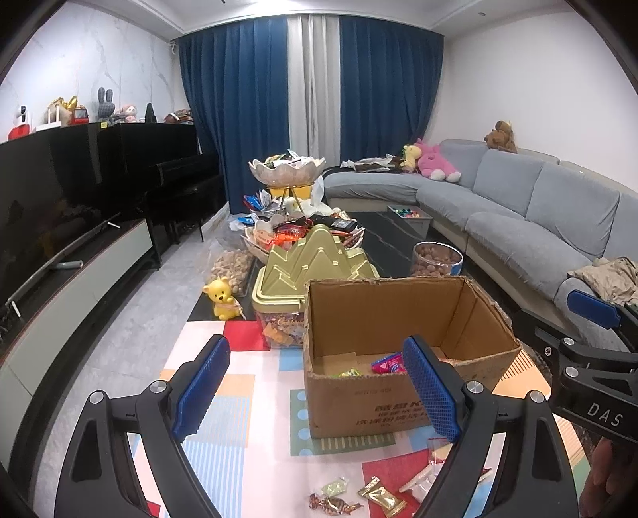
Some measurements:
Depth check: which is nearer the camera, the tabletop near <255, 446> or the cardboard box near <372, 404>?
The cardboard box.

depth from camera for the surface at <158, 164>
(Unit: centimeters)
About 121.9 centimeters.

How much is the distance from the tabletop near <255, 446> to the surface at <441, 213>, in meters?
About 1.625 meters.

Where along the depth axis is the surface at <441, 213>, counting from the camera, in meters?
About 1.451 meters.

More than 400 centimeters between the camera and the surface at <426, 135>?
No.

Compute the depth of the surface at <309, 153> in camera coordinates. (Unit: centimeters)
About 237.6 centimeters.

